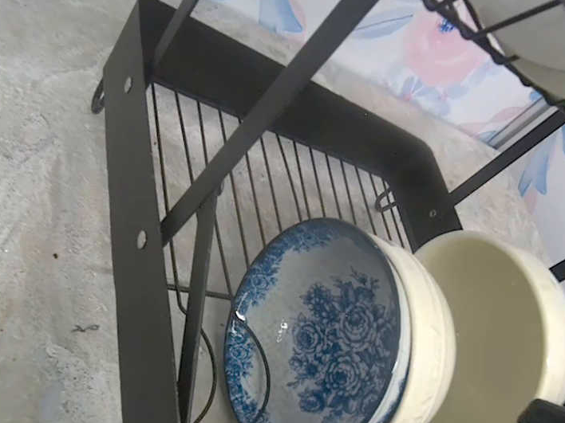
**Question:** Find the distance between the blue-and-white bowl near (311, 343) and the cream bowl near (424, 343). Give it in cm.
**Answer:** 9.0 cm

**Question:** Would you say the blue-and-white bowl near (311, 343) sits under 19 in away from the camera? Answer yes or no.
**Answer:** yes

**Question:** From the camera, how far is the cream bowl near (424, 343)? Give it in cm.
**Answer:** 23.6 cm

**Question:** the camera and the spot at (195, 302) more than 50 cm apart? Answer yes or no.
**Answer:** no

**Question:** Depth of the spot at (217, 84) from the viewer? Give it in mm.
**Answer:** 385 mm

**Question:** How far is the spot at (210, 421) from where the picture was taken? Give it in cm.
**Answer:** 28.2 cm

